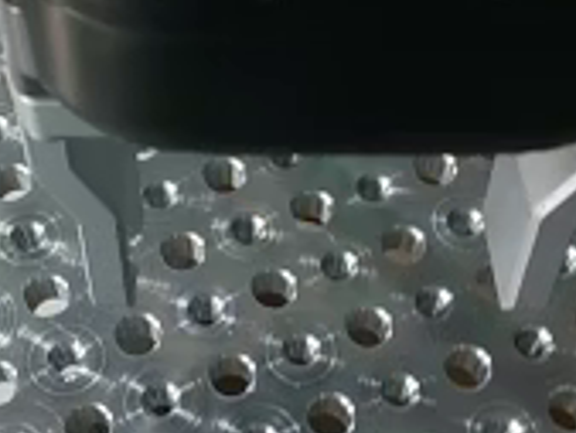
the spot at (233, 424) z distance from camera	7.5 inches
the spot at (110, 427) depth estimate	7.5 inches
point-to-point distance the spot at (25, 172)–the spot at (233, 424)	2.8 inches
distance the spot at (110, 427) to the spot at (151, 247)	1.5 inches
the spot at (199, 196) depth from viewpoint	8.5 inches
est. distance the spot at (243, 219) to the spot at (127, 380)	1.6 inches
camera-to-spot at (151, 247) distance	8.2 inches
